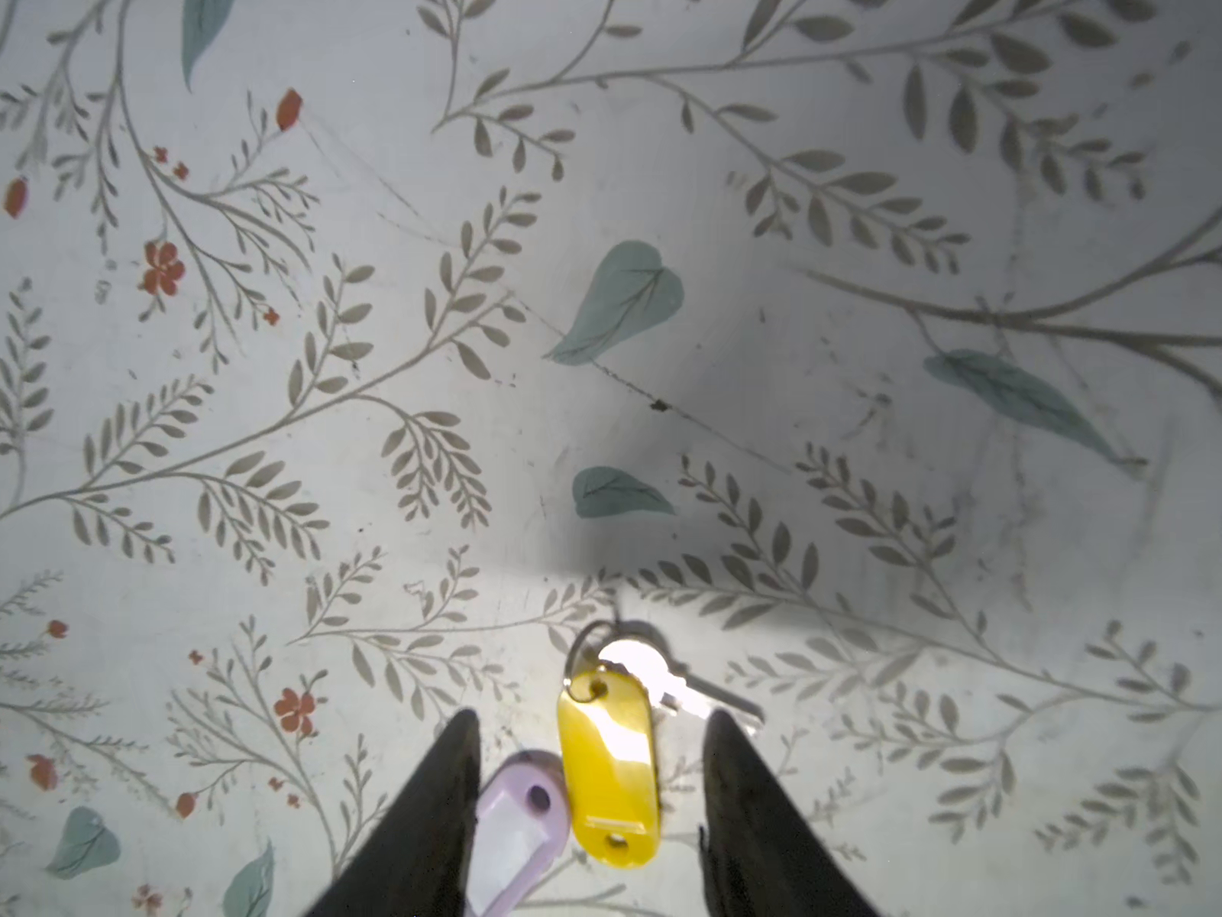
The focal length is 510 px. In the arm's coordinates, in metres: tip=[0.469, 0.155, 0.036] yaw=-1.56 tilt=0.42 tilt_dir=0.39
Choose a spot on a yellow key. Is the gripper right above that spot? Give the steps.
Yellow key: at (606, 743)
Going straight down, the gripper lands at: (616, 679)
Offset right in the image ≈ -0.002 m
Offset up in the image ≈ -0.014 m
Image right, in the arm's axes = (cos(yaw), sin(yaw)) = (cos(-1.56), sin(-1.56)) = (0.011, -1.000)
Image up, in the arm's axes = (-sin(yaw), cos(yaw)) = (1.000, 0.011)
Move = offset right × image right + offset up × image up = -0.002 × (0.011, -1.000) + (-0.014) × (1.000, 0.011) = (-0.014, 0.002) m
Target = tip + move = (0.469, 0.155) + (-0.014, 0.002) = (0.455, 0.157) m
Distance to move = √((-0.014)² + 0.002²) = 0.014 m
Lined up (within 0.02 m)? 0.014 < 0.02, so yes
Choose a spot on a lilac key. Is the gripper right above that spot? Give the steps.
Lilac key: at (520, 838)
Going straight down, the gripper lands at: (616, 679)
Offset right in the image ≈ -0.023 m
Offset up in the image ≈ -0.041 m
Image right, in the arm's axes = (cos(yaw), sin(yaw)) = (cos(-1.56), sin(-1.56)) = (0.011, -1.000)
Image up, in the arm's axes = (-sin(yaw), cos(yaw)) = (1.000, 0.011)
Move = offset right × image right + offset up × image up = -0.023 × (0.011, -1.000) + (-0.041) × (1.000, 0.011) = (-0.041, 0.023) m
Target = tip + move = (0.469, 0.155) + (-0.041, 0.023) = (0.428, 0.178) m
Distance to move = √((-0.041)² + 0.023²) = 0.047 m
Lined up (within 0.02 m)? 0.047 ≥ 0.02, so no
